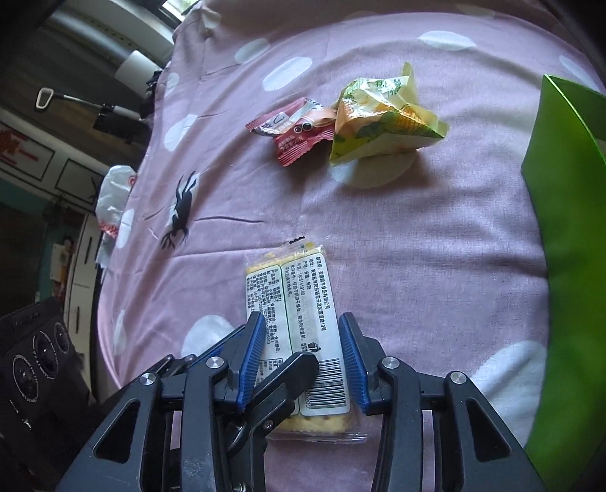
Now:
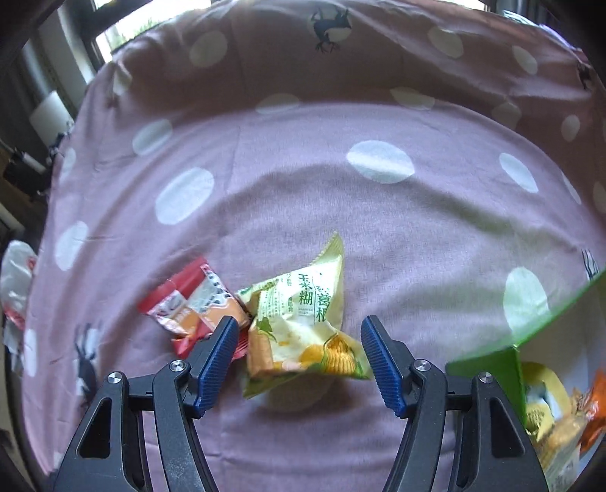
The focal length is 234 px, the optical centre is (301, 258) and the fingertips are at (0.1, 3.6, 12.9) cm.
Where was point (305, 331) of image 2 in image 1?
[381, 98]
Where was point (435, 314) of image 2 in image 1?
[504, 128]
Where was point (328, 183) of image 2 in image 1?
[404, 51]
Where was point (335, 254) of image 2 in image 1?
[407, 74]
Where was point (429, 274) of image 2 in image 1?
[493, 101]
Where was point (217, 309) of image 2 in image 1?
[314, 111]
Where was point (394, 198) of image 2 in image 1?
[459, 59]
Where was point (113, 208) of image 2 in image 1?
[223, 94]
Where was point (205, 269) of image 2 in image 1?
[306, 99]
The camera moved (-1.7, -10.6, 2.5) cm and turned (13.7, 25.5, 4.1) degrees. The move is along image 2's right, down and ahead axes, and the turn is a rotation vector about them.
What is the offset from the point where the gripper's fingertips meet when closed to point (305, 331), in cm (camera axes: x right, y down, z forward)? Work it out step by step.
In image 1: (381, 98)
Lens distortion: too large to triangulate
Depth by eye ≈ 11.5 cm
Right of the camera = (x − centre x) × depth / focal length = (305 − 301) × 11.5 / 234 = 0.2 cm
Down from the camera = (y − centre y) × depth / focal length = (331 − 258) × 11.5 / 234 = 3.6 cm
From the fingertips = (right, down, depth) − fingertips = (0.2, 3.6, 11.5) − (0.1, 3.6, 12.9) = (0.1, 0.0, -1.4) cm
Between the fingers? yes
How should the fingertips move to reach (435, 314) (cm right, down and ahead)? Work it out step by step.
In image 1: (504, 128)
Lens distortion: too large to triangulate
Depth by eye ≈ 14.0 cm
Right of the camera ≈ 9.3 cm
Down from the camera ≈ 3.9 cm
From the fingertips = (right, down, depth) − fingertips = (9.3, 3.9, 14.0) − (0.1, 3.6, 12.9) = (9.2, 0.3, 1.1) cm
Between the fingers? no
